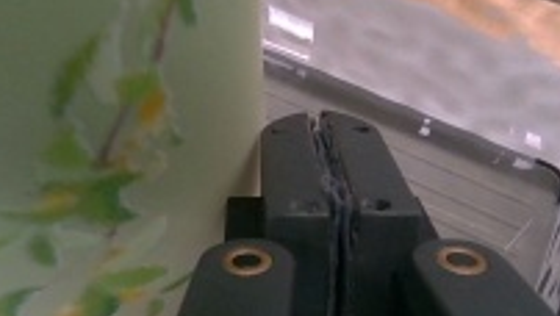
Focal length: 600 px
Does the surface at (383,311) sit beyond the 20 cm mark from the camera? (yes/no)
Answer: No
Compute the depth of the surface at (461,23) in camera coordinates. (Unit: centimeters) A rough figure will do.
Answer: Roughly 19 cm from the viewpoint.
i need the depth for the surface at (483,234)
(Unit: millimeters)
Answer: About 211 mm from the camera.
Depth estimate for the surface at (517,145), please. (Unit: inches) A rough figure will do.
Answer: 9 in.
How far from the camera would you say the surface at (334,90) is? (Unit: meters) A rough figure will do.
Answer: Its depth is about 0.24 m.
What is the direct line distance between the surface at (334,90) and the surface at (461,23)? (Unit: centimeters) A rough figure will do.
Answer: Around 6 cm.
